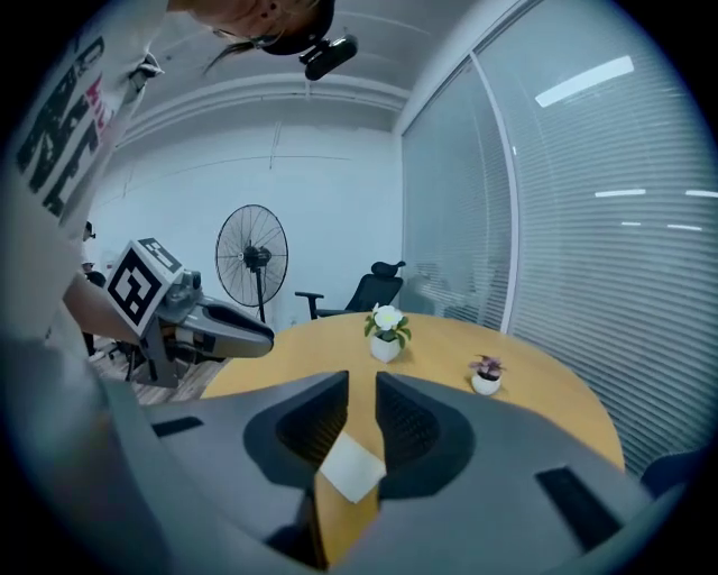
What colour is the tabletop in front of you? Yellowish-tan
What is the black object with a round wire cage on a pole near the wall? A standing fan
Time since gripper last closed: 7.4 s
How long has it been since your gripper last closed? It has been 7.4 s since my gripper last closed.
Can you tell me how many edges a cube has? A cube has 12 edges.
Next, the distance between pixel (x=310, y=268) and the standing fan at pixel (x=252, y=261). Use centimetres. 58
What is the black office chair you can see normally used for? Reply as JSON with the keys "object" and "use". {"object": "office chair", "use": "sitting on"}
